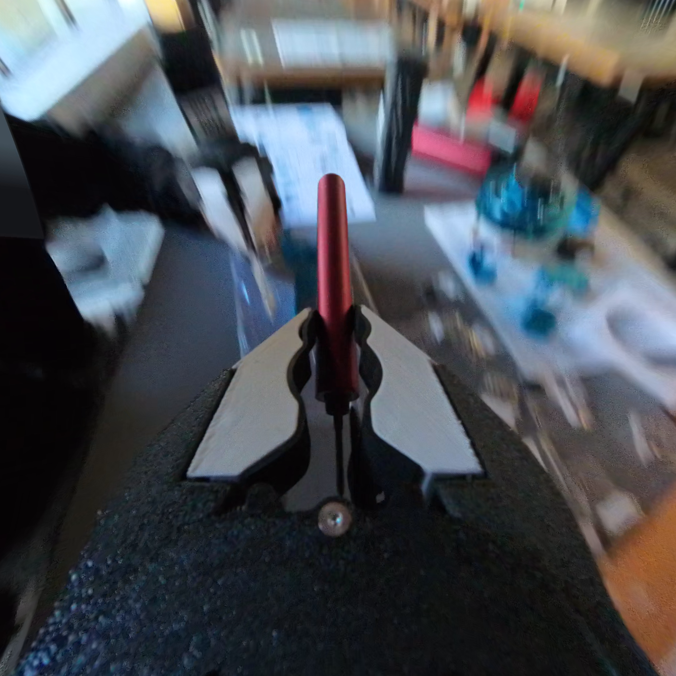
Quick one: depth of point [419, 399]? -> The depth is 0.081 meters.
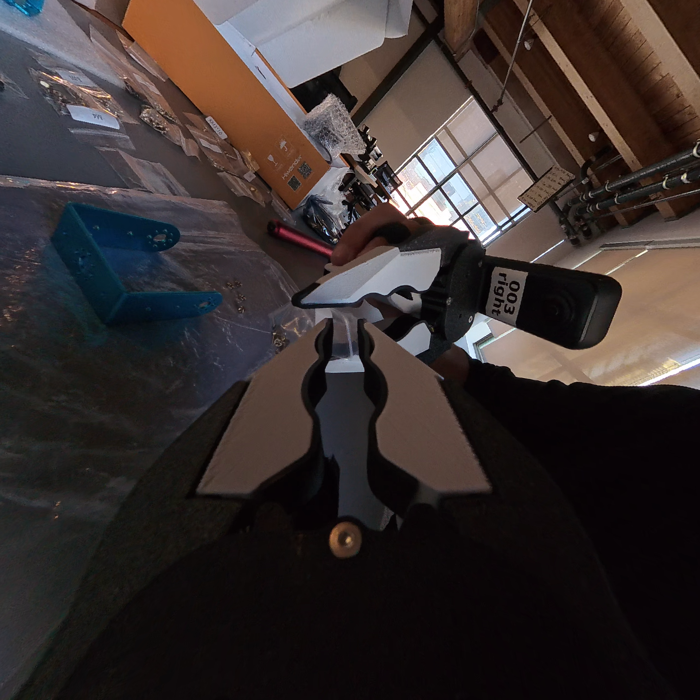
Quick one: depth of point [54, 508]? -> The depth is 0.099 meters.
